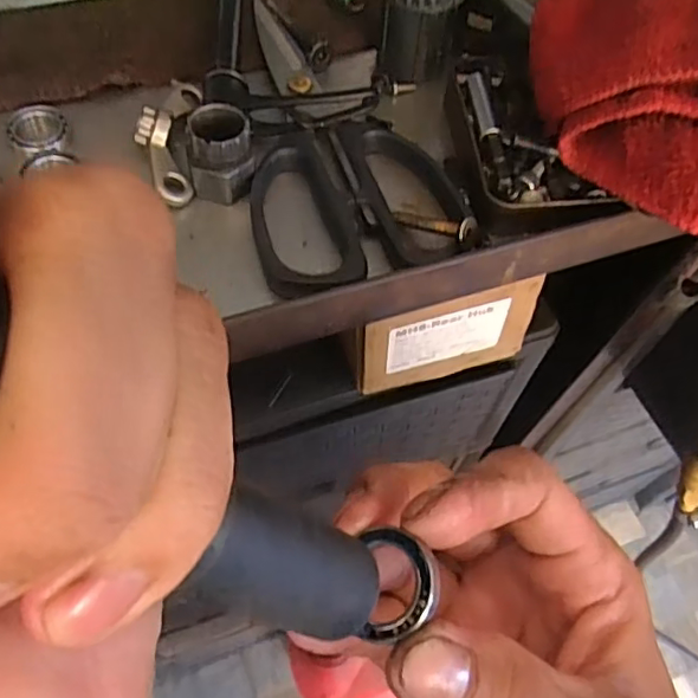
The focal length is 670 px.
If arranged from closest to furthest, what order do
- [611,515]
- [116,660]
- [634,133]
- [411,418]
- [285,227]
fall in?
[116,660] → [634,133] → [285,227] → [411,418] → [611,515]

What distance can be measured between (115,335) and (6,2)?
12.74 inches

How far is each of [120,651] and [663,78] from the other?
0.729ft

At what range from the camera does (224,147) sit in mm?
248

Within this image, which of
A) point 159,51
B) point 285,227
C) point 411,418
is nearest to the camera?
point 285,227

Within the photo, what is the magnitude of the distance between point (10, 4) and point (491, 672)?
1.125ft

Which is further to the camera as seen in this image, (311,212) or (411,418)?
(411,418)

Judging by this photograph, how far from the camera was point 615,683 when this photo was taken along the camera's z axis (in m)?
0.171

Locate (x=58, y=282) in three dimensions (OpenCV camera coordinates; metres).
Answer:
(-0.028, -0.007, 0.066)

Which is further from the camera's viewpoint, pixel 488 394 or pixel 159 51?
pixel 488 394

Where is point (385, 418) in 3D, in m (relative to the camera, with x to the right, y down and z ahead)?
(0.021, 0.040, 0.393)

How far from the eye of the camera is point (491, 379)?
0.402 m

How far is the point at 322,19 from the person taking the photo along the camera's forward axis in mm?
325

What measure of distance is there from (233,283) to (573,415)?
397 mm

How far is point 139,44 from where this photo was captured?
30.4 cm

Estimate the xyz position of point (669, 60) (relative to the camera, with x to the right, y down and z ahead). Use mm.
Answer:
(104, -93, 218)

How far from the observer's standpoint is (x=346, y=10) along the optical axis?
0.328 metres

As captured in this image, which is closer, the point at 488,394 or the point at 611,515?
the point at 488,394

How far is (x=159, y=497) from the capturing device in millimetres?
76

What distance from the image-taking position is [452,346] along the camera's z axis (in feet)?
1.076

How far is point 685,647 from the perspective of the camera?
1021 mm

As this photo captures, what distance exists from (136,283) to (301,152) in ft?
0.692

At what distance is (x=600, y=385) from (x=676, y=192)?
0.324 meters
